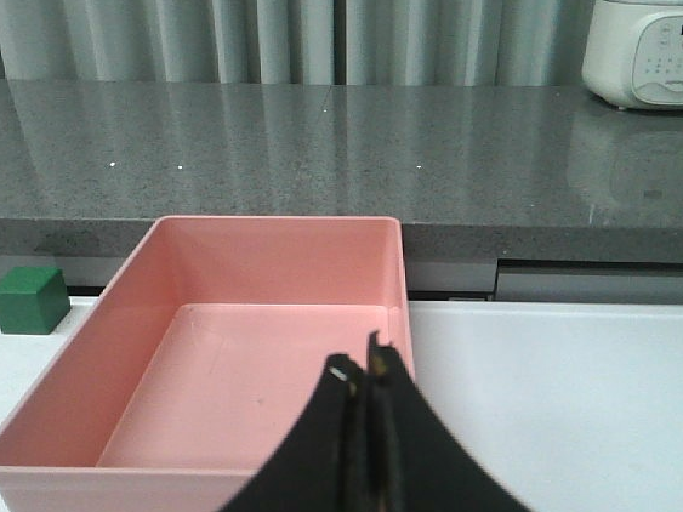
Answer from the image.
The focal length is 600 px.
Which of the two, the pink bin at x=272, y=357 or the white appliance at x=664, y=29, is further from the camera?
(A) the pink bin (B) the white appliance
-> B
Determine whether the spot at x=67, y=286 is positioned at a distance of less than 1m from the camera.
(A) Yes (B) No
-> A
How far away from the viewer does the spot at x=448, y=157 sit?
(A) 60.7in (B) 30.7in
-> B
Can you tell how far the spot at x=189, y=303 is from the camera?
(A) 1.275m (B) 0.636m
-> B
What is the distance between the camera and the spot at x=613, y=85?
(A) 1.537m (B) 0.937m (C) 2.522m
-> B
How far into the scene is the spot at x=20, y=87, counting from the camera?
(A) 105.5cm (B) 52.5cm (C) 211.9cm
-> A
